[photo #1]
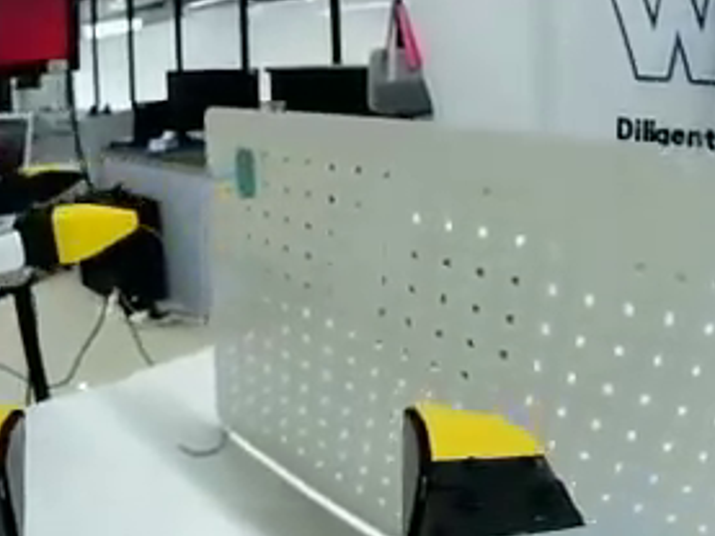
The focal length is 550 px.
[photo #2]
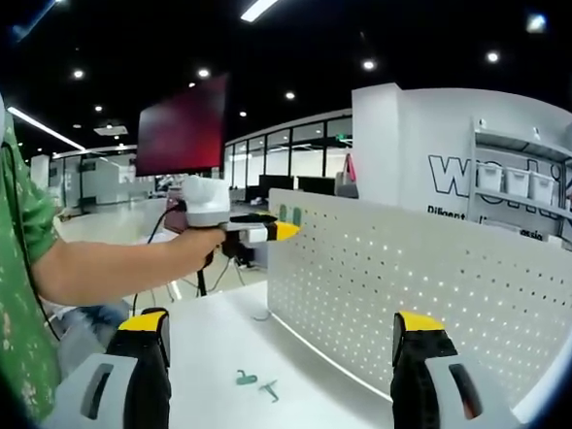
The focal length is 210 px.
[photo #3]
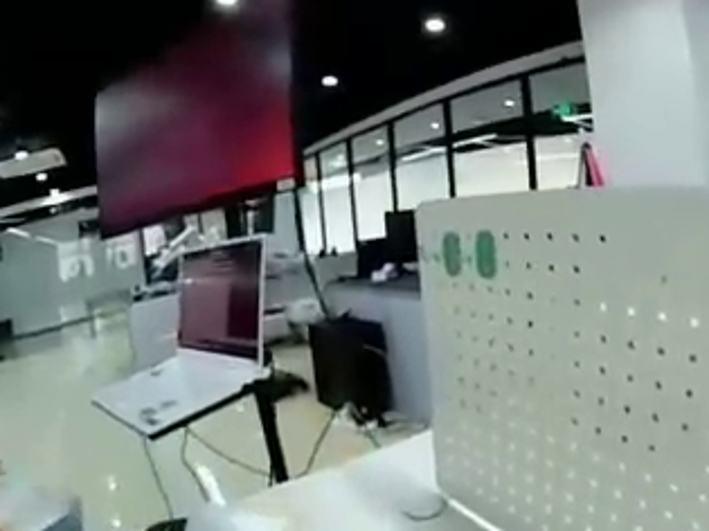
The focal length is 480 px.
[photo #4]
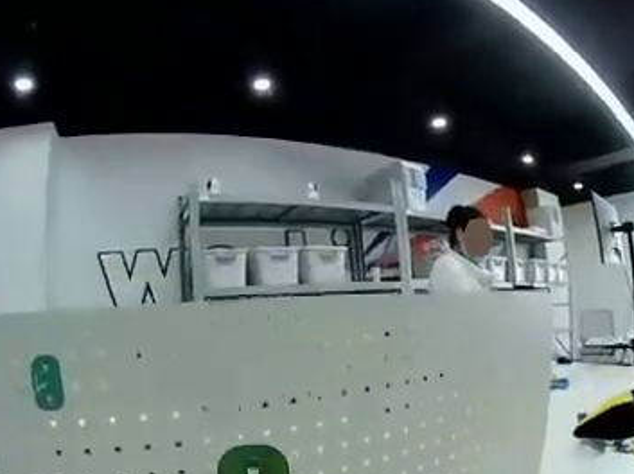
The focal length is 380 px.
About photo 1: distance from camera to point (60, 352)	217.5 cm
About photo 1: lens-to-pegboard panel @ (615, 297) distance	29.1 cm
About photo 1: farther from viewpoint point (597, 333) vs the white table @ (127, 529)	the white table @ (127, 529)
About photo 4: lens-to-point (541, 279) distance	372.6 cm
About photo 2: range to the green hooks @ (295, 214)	44.6 cm
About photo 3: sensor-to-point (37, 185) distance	521.3 cm
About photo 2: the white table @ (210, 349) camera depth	39.5 cm
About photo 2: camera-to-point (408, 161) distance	229.1 cm
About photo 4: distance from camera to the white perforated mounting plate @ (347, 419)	32.5 cm
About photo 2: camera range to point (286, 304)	50.4 cm
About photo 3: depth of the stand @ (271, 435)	98.6 cm
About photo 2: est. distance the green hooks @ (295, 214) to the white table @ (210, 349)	38.9 cm
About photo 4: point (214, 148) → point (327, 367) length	287.7 cm
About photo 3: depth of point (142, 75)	84.4 cm
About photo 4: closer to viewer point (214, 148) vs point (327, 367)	point (327, 367)
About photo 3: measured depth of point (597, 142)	251.2 cm
